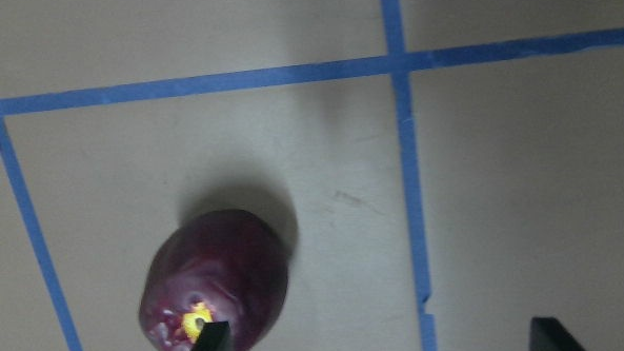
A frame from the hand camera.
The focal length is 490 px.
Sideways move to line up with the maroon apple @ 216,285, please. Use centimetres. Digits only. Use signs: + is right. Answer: -7.3
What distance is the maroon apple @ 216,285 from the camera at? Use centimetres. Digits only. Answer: 23.7
